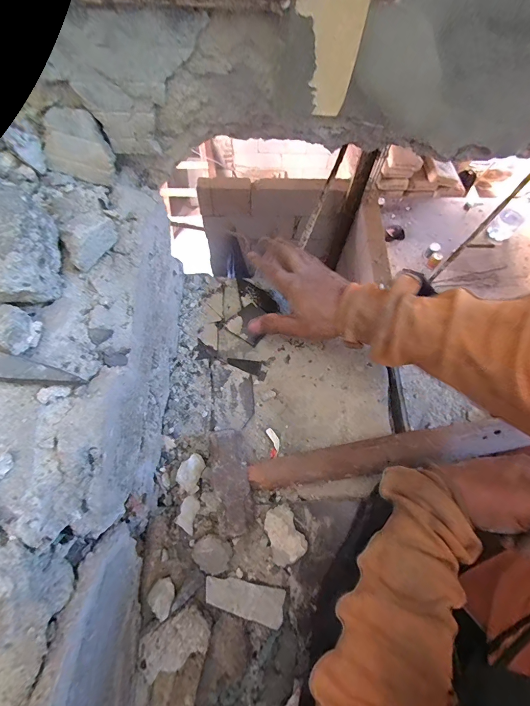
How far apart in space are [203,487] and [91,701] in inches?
6.54

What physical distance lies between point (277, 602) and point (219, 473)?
0.126m

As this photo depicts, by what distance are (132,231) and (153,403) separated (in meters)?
0.164

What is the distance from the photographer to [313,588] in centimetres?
31.6

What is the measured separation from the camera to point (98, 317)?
0.778ft

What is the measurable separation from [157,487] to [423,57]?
419 millimetres

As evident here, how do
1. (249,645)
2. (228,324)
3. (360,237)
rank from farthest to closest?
(360,237), (228,324), (249,645)

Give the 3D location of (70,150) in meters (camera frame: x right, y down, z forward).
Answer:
(-0.158, -0.164, 0.264)

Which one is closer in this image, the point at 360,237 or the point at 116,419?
the point at 116,419

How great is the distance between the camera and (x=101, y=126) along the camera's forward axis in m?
0.256

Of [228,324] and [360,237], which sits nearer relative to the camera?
[228,324]

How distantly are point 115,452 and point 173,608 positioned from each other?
0.555 ft

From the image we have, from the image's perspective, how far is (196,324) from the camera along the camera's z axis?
417mm

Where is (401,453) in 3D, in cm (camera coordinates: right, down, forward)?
(14.6, 10.8, 34.8)

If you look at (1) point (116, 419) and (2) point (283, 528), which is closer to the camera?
(1) point (116, 419)

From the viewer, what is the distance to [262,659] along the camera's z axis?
0.289 m

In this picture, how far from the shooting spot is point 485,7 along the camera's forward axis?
194mm

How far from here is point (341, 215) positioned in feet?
6.696

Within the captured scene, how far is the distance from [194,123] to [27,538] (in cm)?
32.9

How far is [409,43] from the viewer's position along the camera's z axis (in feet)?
0.689

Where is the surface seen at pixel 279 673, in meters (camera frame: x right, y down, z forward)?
(0.013, 0.279, 0.284)

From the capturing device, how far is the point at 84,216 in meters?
0.244

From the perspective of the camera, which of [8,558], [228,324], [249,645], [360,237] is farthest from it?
[360,237]
